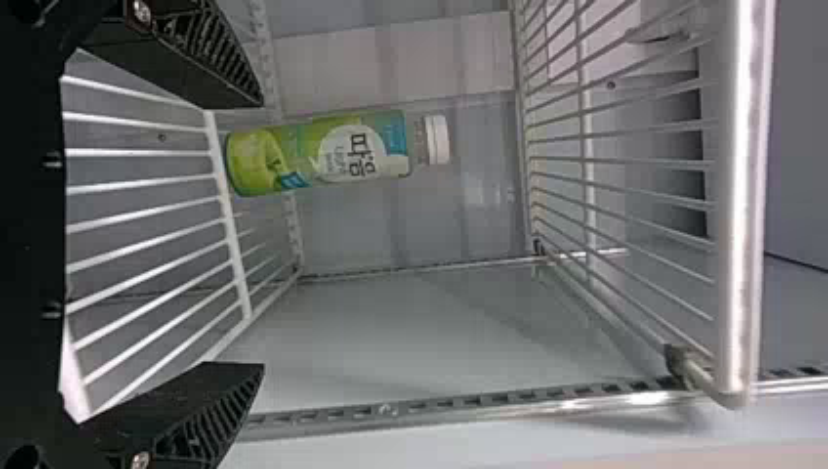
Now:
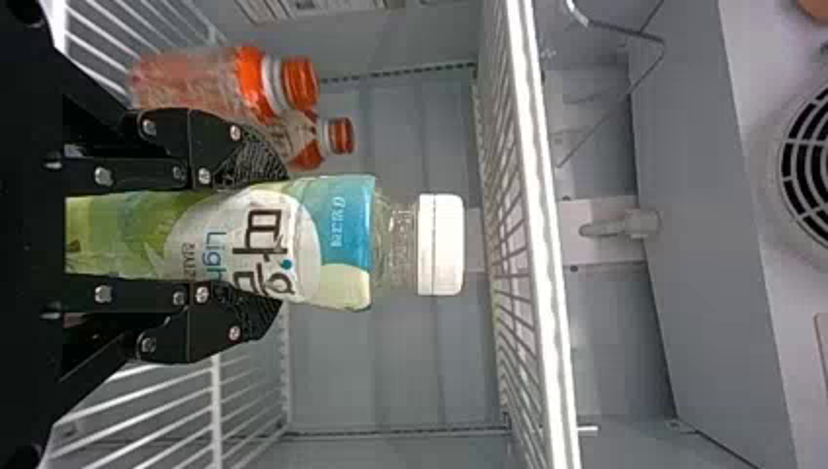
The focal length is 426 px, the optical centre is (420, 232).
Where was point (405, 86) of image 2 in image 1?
out of view
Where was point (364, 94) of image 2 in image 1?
out of view
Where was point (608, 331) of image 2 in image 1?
[643, 153]
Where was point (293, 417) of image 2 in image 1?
[306, 262]
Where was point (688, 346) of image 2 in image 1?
hidden
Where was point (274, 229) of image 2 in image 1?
moved
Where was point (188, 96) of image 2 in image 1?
out of view
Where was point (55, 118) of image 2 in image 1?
on the gripper
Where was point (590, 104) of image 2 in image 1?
out of view
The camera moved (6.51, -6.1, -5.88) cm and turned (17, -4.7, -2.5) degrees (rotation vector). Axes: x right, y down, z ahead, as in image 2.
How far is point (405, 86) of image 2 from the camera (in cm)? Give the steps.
Match in image 1: out of view, so can't triangulate
Estimated depth ~ 59.2 cm
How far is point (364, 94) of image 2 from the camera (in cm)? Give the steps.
Match in image 1: out of view, so can't triangulate
Estimated depth ~ 59.6 cm
